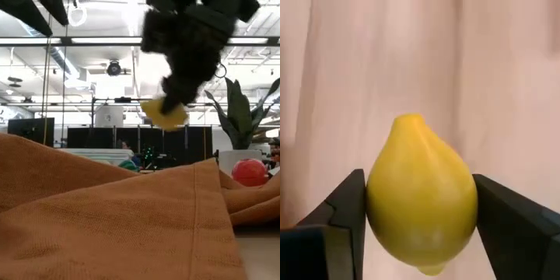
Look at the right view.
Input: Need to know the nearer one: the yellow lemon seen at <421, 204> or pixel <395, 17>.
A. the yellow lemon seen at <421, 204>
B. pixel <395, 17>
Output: A
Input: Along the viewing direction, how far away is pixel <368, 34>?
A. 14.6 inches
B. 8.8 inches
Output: B
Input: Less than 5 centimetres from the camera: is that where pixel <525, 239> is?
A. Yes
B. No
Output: B
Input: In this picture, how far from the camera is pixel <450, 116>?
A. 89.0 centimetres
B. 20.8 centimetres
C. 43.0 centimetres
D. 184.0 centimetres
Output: B
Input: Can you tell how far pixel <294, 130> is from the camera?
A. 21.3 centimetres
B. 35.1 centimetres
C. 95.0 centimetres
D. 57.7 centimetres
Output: A
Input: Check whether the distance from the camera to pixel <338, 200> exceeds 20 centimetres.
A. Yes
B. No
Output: B
